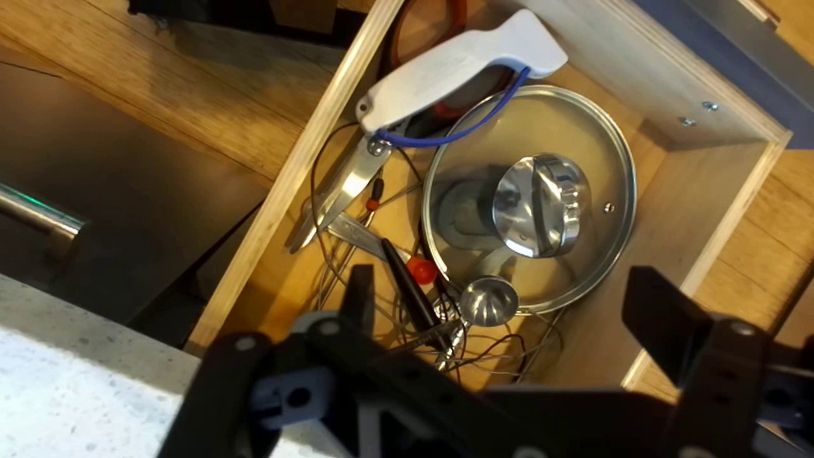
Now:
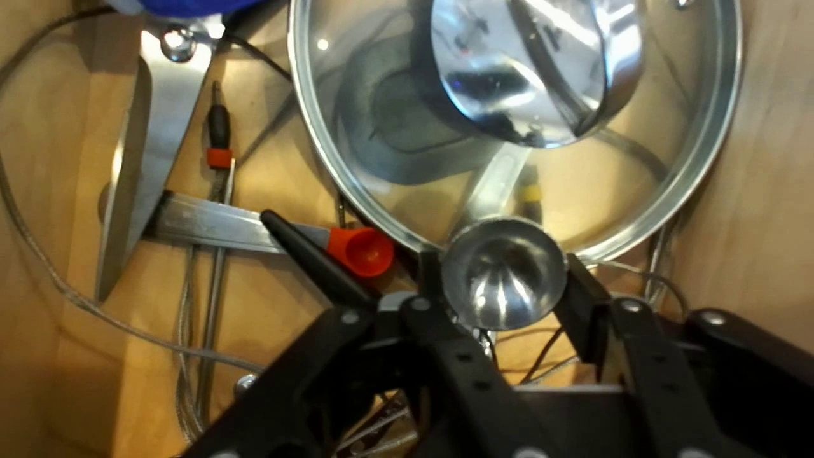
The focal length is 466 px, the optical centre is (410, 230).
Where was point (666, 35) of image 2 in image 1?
[597, 223]
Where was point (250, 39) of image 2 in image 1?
[406, 150]
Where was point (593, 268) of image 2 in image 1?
[526, 316]
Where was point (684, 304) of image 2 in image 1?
[562, 346]
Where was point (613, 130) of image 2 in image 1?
hidden
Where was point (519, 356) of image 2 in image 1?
[475, 346]
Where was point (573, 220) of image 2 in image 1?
[524, 289]
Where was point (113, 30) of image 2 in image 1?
[344, 125]
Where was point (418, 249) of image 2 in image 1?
[449, 279]
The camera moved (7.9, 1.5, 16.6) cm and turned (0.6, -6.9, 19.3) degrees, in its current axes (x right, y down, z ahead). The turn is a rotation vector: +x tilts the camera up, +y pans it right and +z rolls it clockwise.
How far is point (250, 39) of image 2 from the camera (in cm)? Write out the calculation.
Match in image 1: (406, 150)
Lens distortion: small
With the camera's turn undone = (406, 150) rotated by (-0.6, 6.9, -19.3) degrees = (436, 151)
Shift in x = 436 - 250 = 186 px
Pixels from centre = 436 - 410 = 26 px
Depth = (focal length * move right - pixels from centre * move ahead) / shift = (466 * 7.9 - 26 * 16.6) / 186 = (3681.4 - 431.6) / 186 = 3249.8 / 186 = 17.5 cm
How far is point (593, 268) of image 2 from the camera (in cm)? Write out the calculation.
Match in image 1: (526, 316)
Lens distortion: small
With the camera's turn undone = (526, 316) rotated by (-0.6, 6.9, -19.3) degrees = (611, 270)
Shift in x = 611 - 593 = 18 px
Pixels from centre = 611 - 410 = 201 px
Depth = (focal length * move right - pixels from centre * move ahead) / shift = (466 * 7.9 - 201 * 16.6) / 18 = (3681.4 - 3336.6) / 18 = 344.8 / 18 = 19.2 cm
